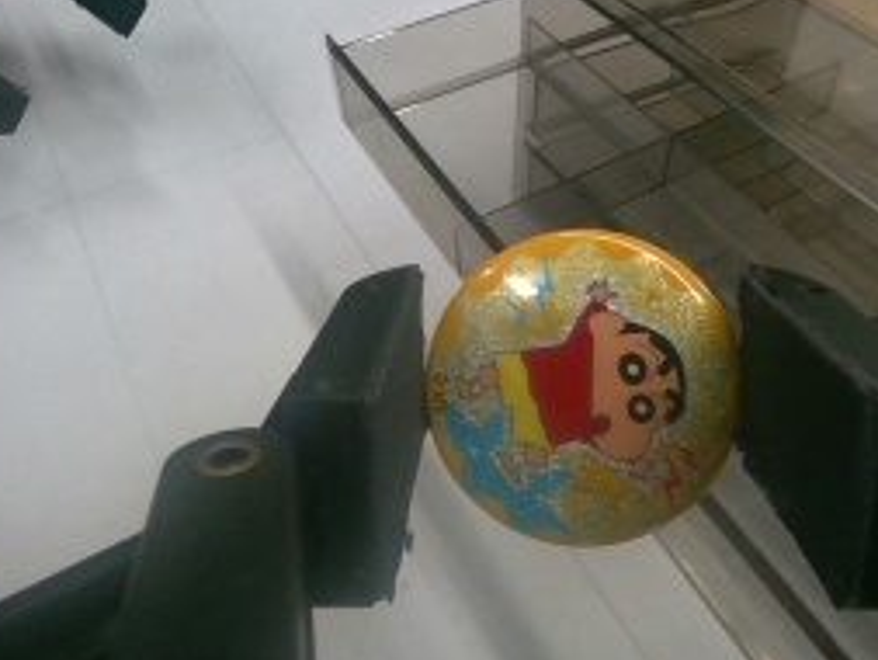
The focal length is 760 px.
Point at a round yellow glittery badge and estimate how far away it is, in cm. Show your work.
Position in the image: (581, 369)
Endpoints: (583, 231), (583, 543)
Apparent span = 543 - 231 = 312 px
Actual span ≈ 3.7 cm
Depth = focal length × actual span / apparent span = 760 × 3.7 / 312 = 9.0 cm
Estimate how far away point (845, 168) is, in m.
0.16
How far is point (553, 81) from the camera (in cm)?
23.7
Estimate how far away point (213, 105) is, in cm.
35.1
